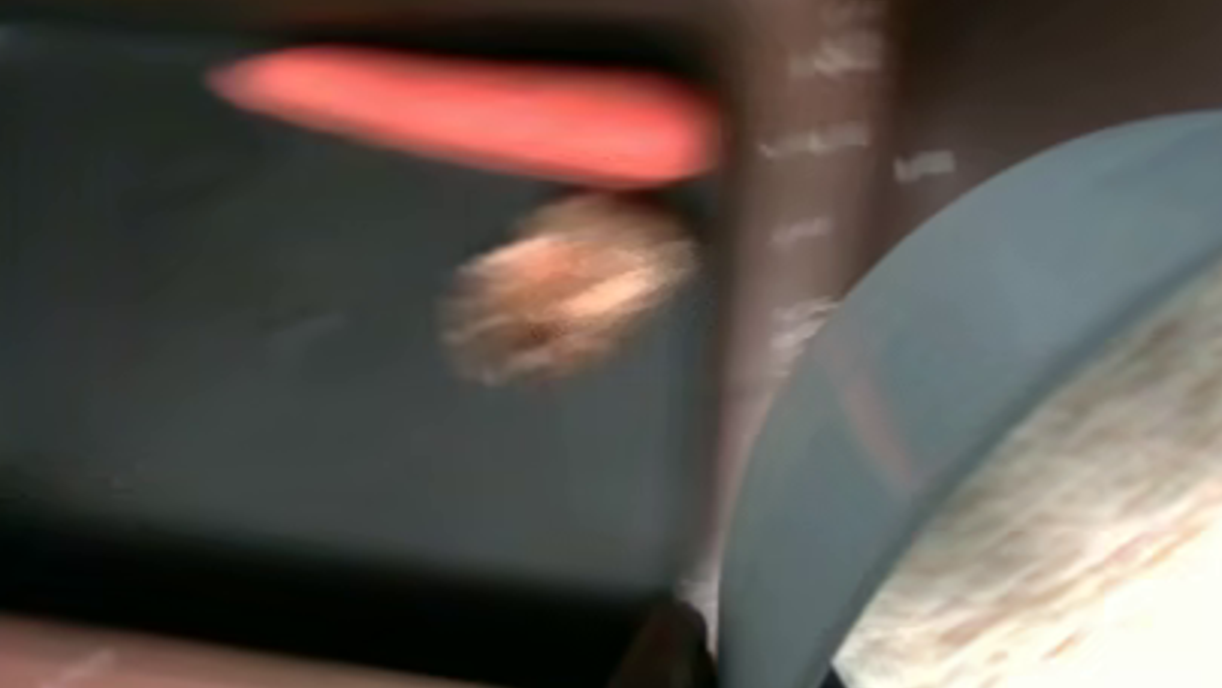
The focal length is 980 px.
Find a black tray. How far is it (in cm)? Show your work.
Pixel: (179, 448)
Edge pixels: (205, 635), (285, 125)
Apparent size = sqrt((285 - 205)^2 + (635 - 125)^2) = 516 px
Real size: about 17.1 cm
Distance = focal length * real size / apparent size = 980 * 17.1 / 516 = 32.5 cm
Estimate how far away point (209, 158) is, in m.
0.300
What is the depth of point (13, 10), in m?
0.301
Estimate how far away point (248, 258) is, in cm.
30.3
